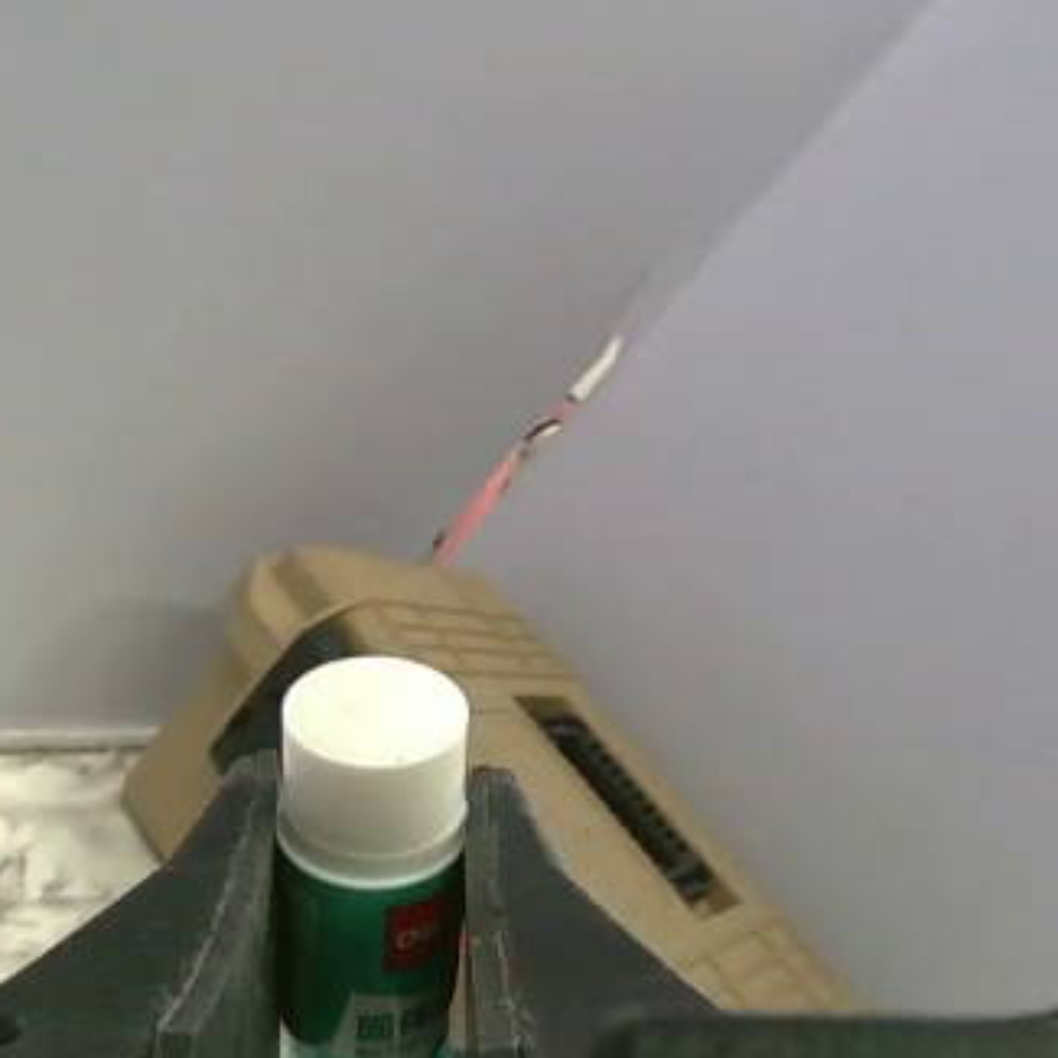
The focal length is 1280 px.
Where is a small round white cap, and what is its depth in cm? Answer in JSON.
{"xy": [372, 724], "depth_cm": 12.0}
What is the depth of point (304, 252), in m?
0.676
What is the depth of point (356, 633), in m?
0.704
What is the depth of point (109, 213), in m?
0.580
